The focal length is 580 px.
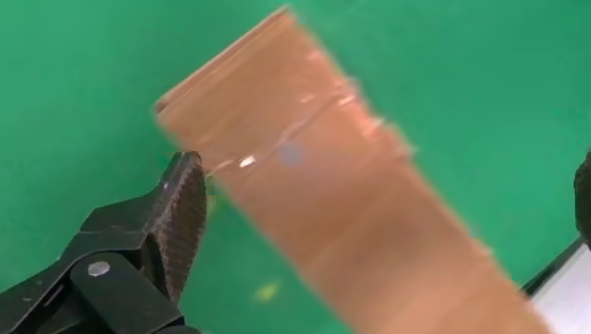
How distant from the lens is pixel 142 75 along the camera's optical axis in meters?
0.40

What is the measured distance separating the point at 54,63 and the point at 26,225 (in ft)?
0.36

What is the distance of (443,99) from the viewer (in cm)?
44.3

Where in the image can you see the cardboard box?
(359,211)

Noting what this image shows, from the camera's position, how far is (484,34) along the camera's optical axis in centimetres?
44.0

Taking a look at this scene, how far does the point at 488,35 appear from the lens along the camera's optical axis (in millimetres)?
441

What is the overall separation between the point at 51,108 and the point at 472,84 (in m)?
0.30

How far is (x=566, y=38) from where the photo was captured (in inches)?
17.81

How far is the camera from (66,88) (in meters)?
0.40

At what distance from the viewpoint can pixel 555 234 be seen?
481 mm

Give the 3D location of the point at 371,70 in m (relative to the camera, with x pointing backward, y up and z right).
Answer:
(-0.429, 0.073, 0.057)

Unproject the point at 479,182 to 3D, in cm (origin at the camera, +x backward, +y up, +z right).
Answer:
(-46.0, -1.2, 14.9)

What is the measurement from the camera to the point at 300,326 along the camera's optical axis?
0.45 meters

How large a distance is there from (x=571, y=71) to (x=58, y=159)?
397 mm

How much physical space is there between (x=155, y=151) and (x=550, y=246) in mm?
330
